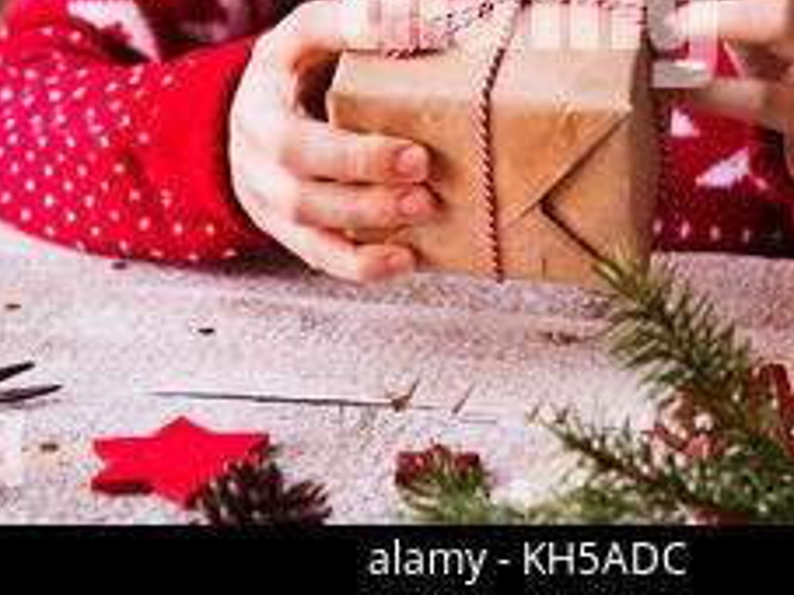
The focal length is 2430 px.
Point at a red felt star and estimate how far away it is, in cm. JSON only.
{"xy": [173, 460], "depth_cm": 91.9}
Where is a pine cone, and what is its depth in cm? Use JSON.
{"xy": [260, 498], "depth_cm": 88.4}
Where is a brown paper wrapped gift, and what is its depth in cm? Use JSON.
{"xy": [529, 99], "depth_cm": 92.9}
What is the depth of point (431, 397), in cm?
99.2
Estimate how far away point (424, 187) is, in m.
0.967
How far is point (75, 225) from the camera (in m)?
1.157
